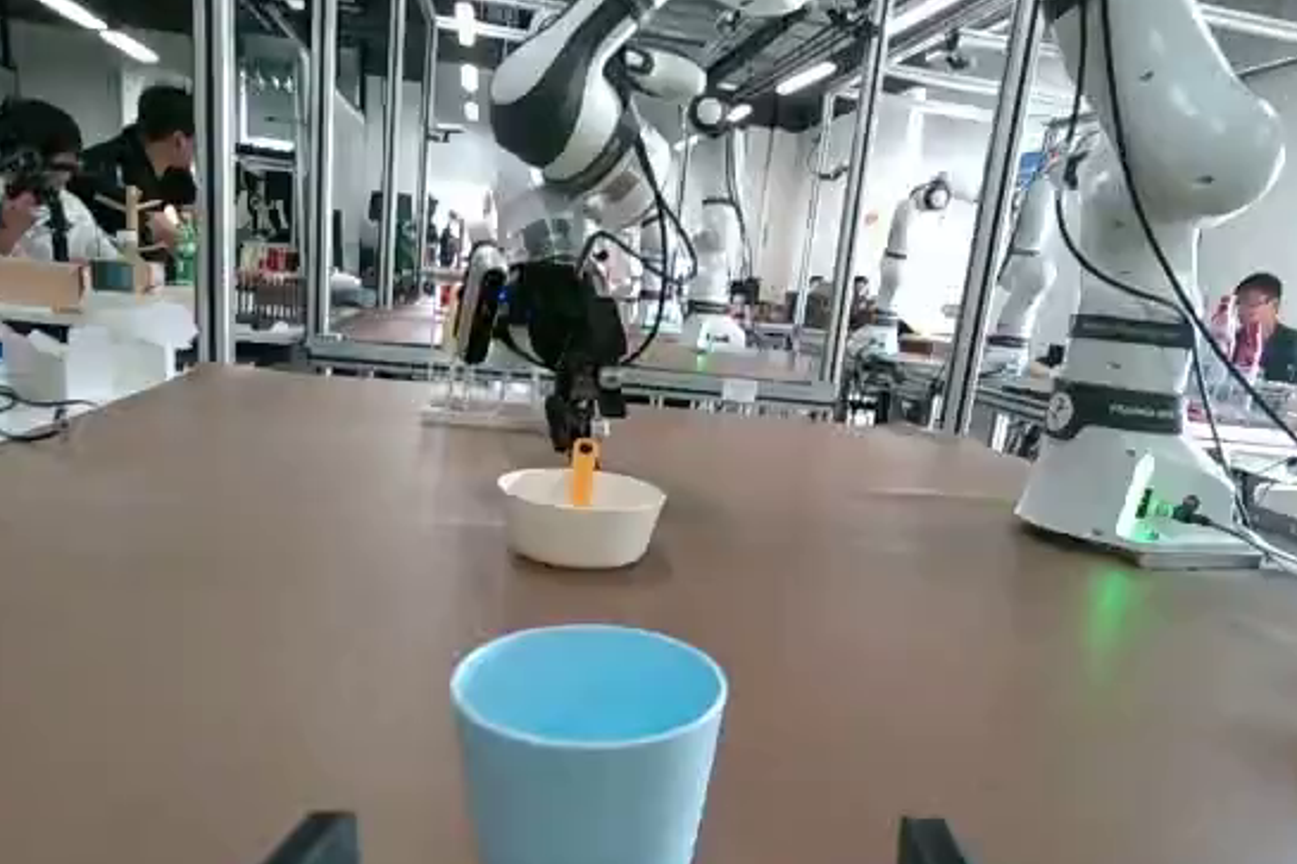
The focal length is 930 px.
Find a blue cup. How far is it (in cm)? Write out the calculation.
Location: (593, 805)
Opposite edges: (467, 805), (703, 805)
Size in the image = 703 - 467 = 236 px
True size ≈ 6.4 cm
Distance = focal length × true size / size in the image = 930 × 6.4 / 236 = 25.2 cm
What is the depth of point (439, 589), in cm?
56.4
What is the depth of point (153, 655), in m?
0.435
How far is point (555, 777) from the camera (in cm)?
23.1
